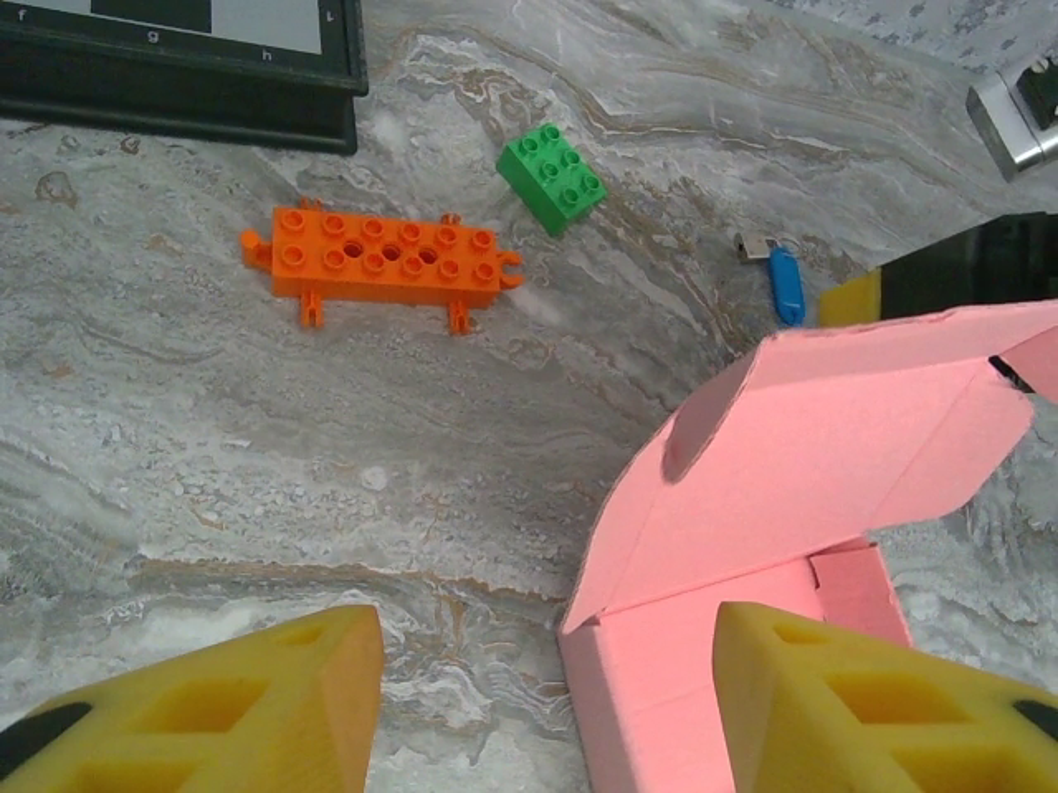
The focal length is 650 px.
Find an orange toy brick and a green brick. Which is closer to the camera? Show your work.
Orange toy brick: at (321, 256), depth ≈ 26.4 cm
Green brick: at (538, 164), depth ≈ 32.2 cm
Compare the depths: 26.4 < 32.2
Closer: orange toy brick
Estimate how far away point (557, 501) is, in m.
0.294
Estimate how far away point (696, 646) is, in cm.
28.8
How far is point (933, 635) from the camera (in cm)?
35.4
